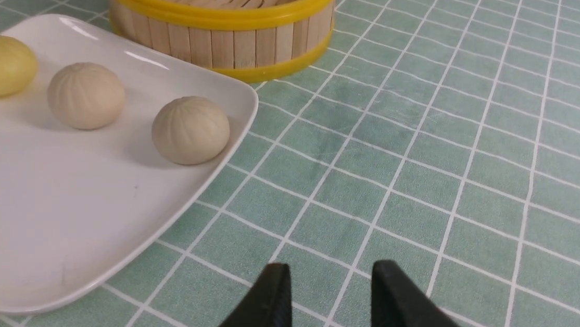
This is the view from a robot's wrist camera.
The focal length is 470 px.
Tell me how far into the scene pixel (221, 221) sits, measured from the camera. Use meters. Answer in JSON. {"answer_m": 0.295}
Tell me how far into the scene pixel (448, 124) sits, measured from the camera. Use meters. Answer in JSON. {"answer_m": 0.381}
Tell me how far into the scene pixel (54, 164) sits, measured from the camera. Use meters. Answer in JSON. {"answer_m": 0.321}
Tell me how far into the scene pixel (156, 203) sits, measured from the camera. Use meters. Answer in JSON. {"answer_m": 0.302}
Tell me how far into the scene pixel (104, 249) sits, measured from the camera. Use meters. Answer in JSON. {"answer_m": 0.276}
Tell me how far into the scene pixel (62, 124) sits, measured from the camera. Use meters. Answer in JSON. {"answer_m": 0.349}
